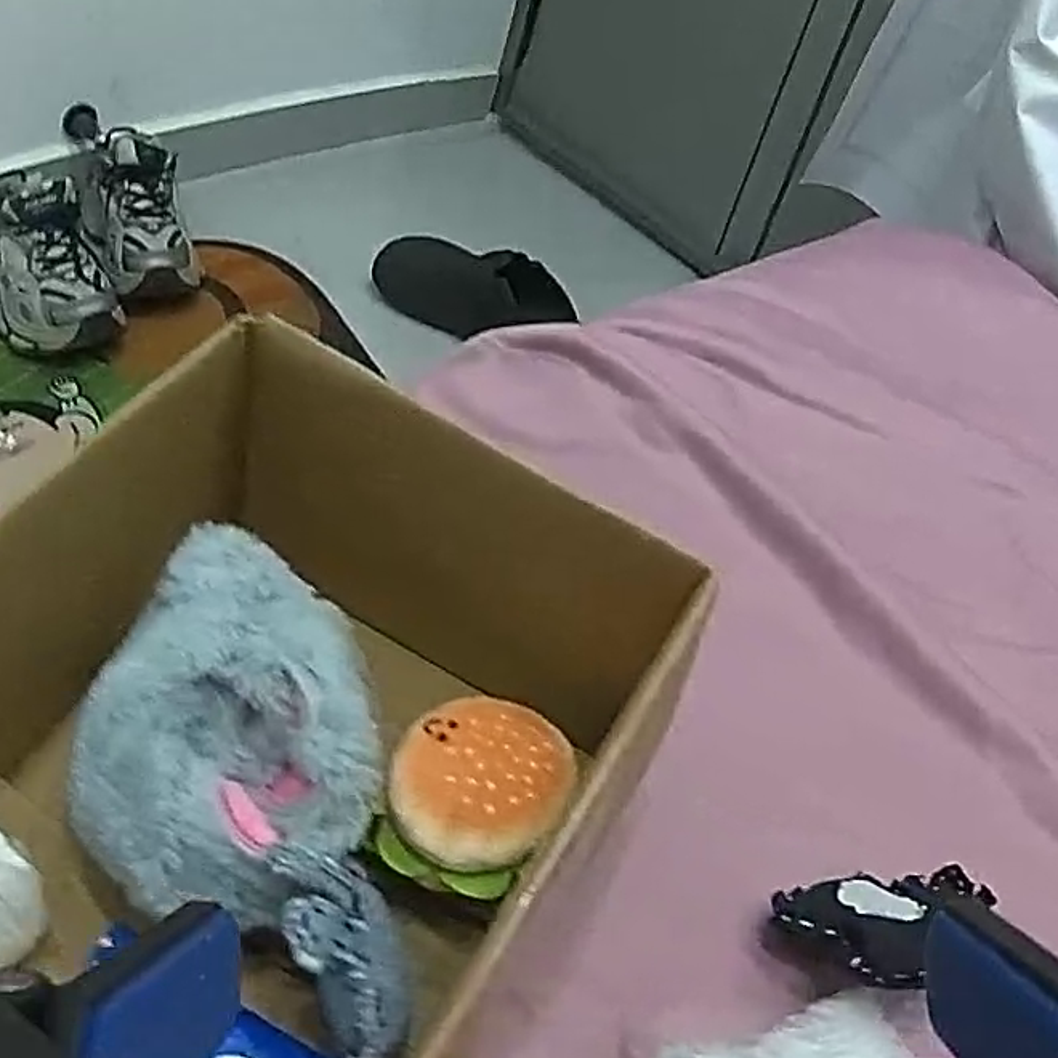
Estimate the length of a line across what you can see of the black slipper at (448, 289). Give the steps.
True size: about 22.4 cm
Endpoints: (371, 278), (574, 307)
Apparent size = sqrt((574 - 371)^2 + (307 - 278)^2) = 205 px
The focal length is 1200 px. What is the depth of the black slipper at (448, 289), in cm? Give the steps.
Distance from the camera = focal length * true size / apparent size = 1200 * 22.4 / 205 = 131.1 cm
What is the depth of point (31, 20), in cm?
104.2
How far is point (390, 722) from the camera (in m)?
0.350
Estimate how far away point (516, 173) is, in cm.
152.9
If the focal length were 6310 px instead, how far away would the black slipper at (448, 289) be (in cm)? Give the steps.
Distance from the camera = focal length * true size / apparent size = 6310 * 22.4 / 205 = 689.5 cm
